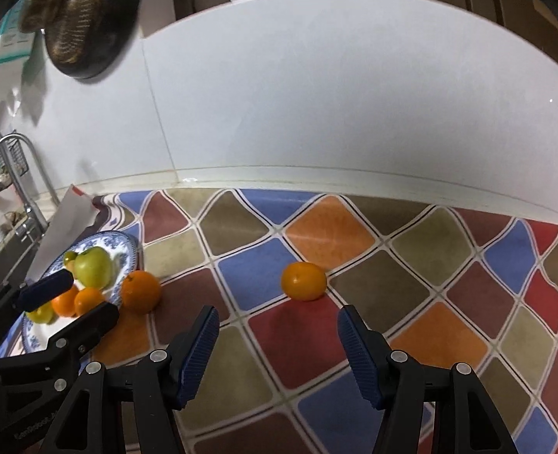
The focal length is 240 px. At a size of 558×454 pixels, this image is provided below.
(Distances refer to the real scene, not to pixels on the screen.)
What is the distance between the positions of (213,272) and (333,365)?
0.458 feet

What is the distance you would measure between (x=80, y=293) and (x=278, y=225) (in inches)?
8.91

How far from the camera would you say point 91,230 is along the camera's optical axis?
0.322 metres

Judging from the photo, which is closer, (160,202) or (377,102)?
(377,102)

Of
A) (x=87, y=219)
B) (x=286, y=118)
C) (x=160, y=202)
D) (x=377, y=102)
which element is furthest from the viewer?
(x=87, y=219)

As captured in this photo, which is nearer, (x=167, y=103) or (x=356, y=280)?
(x=356, y=280)

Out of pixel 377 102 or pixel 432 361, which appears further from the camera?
pixel 377 102

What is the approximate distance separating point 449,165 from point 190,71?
0.283m

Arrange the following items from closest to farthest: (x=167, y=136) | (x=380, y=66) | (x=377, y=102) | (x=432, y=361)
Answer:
(x=432, y=361), (x=380, y=66), (x=377, y=102), (x=167, y=136)

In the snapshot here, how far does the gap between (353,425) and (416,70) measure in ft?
0.900

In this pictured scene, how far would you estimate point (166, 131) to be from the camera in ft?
0.843

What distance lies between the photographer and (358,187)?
231mm

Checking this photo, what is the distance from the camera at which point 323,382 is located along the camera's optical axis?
0.133 metres

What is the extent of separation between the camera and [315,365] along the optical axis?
0.143 m

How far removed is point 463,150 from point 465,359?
189mm

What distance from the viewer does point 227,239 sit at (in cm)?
25.9

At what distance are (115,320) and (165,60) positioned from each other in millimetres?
277

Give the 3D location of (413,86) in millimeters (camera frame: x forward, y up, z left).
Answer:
(160, 127, -118)

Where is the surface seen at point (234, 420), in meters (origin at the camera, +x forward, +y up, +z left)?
(0.116, -0.124, 0.029)

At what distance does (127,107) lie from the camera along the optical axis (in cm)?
24.4

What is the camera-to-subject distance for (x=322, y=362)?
0.144 metres

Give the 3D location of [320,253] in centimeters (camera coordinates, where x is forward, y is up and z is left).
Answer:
(22.9, -2.6, -4.0)

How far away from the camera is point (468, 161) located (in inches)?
7.06
